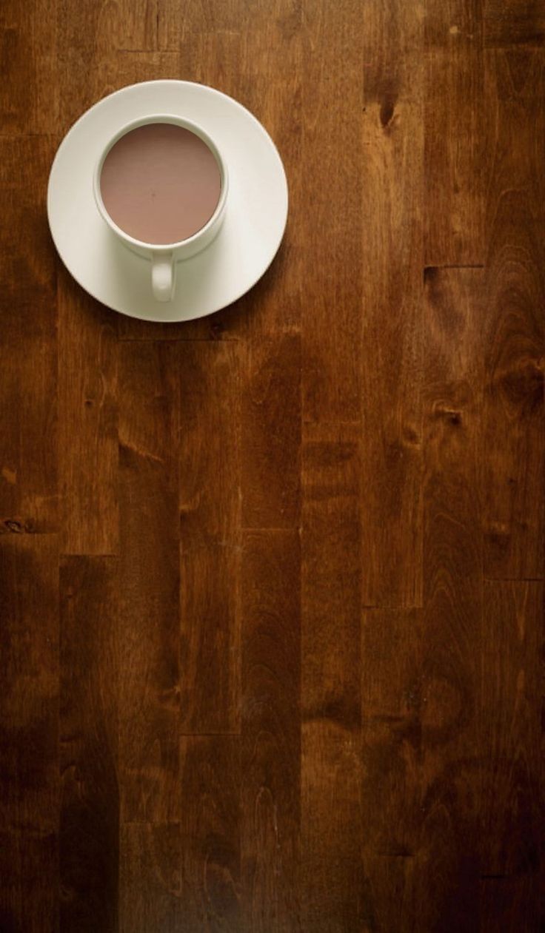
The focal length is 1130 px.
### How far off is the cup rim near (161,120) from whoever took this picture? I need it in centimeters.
68.8 centimeters

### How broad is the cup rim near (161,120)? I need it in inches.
3.3 inches

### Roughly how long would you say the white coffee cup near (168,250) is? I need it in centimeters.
11.5 centimeters

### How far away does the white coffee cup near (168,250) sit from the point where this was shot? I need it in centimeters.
68.7 centimeters

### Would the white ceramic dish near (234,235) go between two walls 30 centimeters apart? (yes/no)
yes

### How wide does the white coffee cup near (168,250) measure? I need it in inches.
2.9 inches

